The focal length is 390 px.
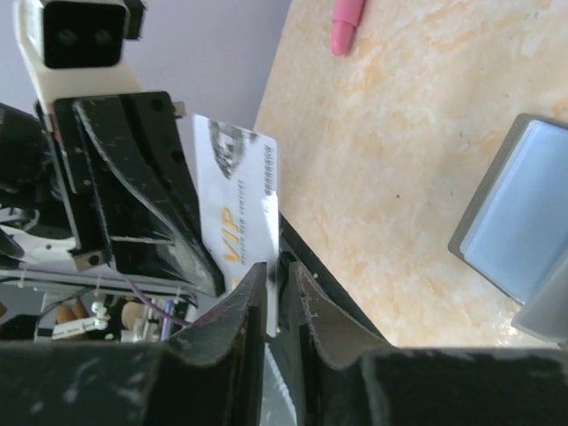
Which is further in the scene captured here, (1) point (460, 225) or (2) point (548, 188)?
(1) point (460, 225)

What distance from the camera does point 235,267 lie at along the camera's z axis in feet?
0.560

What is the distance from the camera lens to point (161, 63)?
72.5 cm

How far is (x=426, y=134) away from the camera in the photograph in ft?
1.072

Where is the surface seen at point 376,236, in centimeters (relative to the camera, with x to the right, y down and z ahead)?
(8.8, 2.2, 36.3)

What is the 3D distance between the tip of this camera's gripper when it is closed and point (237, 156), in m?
0.046

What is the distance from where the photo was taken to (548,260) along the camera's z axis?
20.6cm

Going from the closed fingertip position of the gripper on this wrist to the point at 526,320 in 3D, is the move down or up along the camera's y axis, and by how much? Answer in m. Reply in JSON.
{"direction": "down", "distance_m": 0.031}

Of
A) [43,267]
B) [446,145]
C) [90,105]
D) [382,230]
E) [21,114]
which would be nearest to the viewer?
[90,105]

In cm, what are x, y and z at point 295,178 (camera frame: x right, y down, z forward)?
(1.7, -4.8, 54.6)

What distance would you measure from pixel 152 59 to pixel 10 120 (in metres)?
0.522

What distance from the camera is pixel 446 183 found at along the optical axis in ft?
0.974

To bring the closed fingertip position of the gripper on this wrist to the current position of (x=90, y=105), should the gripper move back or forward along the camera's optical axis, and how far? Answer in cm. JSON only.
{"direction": "forward", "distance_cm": 4.8}

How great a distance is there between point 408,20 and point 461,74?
0.111 m

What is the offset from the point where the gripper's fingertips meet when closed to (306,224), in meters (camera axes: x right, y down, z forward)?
(0.031, -0.007, 0.344)

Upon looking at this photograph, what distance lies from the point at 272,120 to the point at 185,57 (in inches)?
8.78

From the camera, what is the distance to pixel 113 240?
21.5 cm

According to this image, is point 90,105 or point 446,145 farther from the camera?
point 446,145

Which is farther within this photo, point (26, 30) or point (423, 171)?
point (423, 171)

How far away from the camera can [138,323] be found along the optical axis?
1.444 m

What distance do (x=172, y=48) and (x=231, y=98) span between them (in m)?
0.143

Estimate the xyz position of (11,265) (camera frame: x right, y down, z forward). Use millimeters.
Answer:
(-371, 72, 522)

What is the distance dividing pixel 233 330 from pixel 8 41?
77.7cm

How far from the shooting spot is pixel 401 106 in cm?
36.3

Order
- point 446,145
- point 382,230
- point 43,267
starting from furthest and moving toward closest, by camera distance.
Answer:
point 43,267 > point 382,230 > point 446,145

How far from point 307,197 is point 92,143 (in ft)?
1.084

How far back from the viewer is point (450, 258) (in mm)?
281
